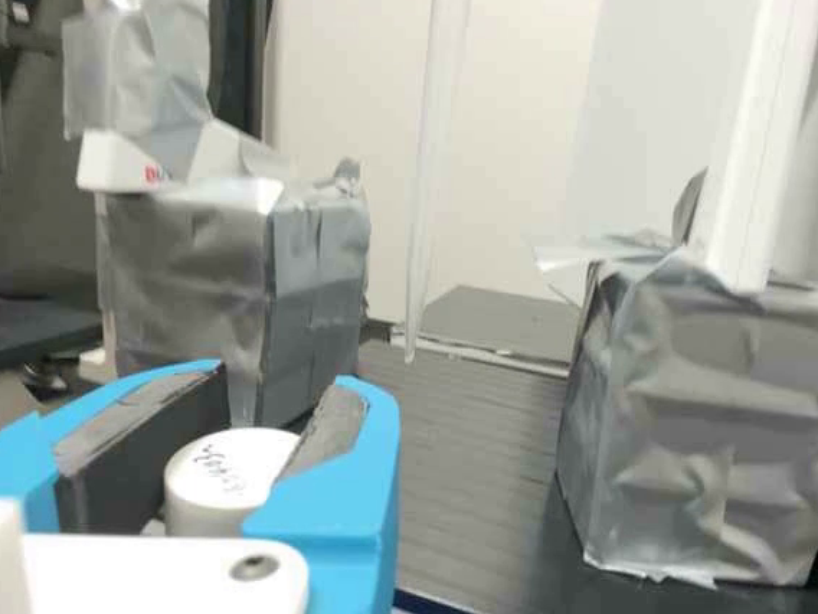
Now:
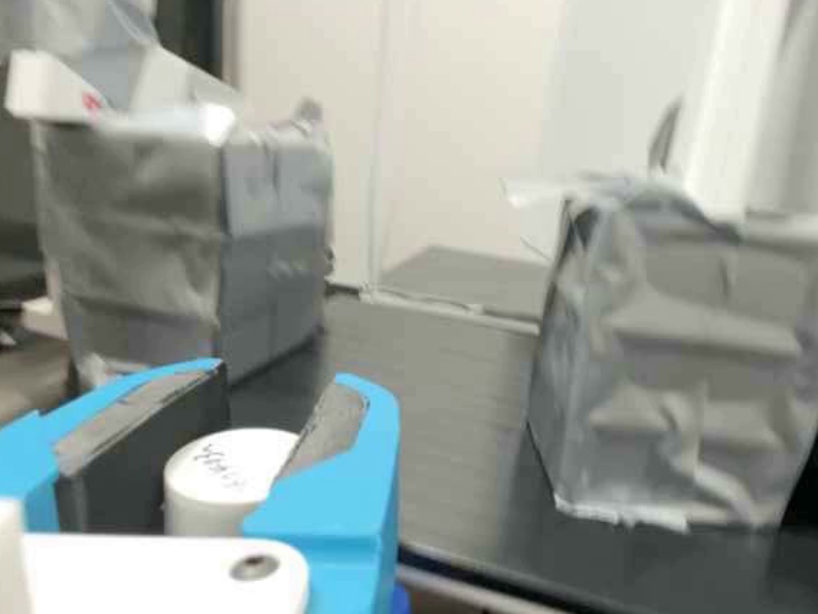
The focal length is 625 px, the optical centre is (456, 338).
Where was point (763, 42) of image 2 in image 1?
[781, 128]
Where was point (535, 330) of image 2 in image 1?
[564, 374]
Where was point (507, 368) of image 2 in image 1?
[535, 416]
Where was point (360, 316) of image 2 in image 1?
[393, 362]
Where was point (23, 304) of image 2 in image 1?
[80, 355]
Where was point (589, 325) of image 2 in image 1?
[616, 388]
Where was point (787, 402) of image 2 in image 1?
[811, 465]
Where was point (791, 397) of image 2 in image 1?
[815, 460]
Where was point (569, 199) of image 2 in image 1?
[594, 263]
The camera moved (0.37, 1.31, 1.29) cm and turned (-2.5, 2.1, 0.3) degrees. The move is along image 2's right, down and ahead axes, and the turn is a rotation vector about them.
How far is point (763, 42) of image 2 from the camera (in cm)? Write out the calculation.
In image 1: (781, 128)
Lens distortion: small
Corrected for the turn = (781, 128) rotated by (2.5, -2.1, -0.3) degrees = (756, 100)
Parallax in y = 100 - 42 = 58 px
Pixels from centre = 100 - 338 = -238 px
Depth = (focal length * move down - pixels from centre * move ahead) / parallax = (625 * 1.31 - (-238) * 1.29) / 58 = (818.75 - (-307.02)) / 58 = 1125.77 / 58 = 19.4 cm
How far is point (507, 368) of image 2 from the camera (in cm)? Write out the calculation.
In image 1: (535, 416)
Lens distortion: small
Corrected for the turn = (535, 416) rotated by (2.5, -2.1, -0.3) degrees = (512, 388)
Parallax in y = 388 - 368 = 20 px
Pixels from centre = 388 - 338 = 50 px
Depth = (focal length * move down - pixels from centre * move ahead) / parallax = (625 * 1.31 - 50 * 1.29) / 20 = (818.75 - 64.5) / 20 = 754.25 / 20 = 37.7 cm
